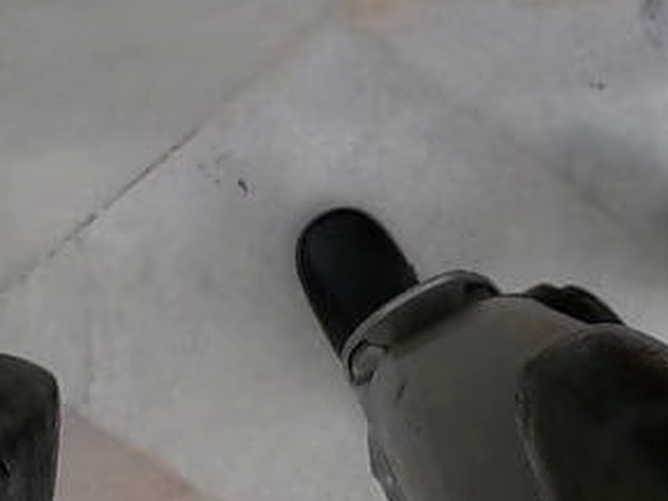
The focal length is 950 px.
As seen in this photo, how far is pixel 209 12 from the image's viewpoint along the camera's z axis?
60.8 centimetres

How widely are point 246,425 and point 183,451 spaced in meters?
0.05

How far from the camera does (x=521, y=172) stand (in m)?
0.64

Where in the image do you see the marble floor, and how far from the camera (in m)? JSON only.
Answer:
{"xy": [130, 241], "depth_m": 0.615}

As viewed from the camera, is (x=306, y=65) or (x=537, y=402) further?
(x=306, y=65)

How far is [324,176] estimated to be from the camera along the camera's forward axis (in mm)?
625

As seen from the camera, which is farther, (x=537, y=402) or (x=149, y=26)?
(x=149, y=26)

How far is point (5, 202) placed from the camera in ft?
1.98

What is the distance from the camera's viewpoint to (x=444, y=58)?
62.7 centimetres

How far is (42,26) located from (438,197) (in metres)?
0.28

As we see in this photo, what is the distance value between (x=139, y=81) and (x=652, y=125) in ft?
1.11

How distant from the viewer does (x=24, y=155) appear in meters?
0.60

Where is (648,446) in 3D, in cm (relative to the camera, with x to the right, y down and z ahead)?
(2.7, 1.7, 8.1)

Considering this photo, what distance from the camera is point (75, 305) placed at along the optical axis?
61.4cm

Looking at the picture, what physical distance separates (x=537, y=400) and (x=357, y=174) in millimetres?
528

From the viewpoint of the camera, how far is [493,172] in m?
0.64

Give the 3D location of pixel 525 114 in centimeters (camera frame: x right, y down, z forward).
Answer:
(12.4, -8.8, 63.5)
